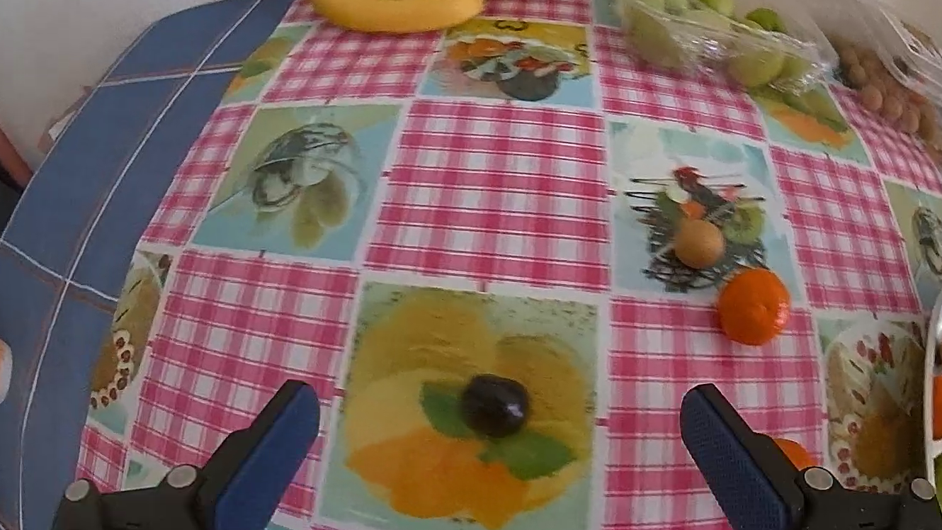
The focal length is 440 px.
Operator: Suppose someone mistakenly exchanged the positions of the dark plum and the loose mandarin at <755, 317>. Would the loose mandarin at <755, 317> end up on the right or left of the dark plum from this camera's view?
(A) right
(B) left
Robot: (B) left
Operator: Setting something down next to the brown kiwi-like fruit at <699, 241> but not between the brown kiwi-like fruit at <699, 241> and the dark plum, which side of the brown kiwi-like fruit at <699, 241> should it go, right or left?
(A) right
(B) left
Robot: (A) right
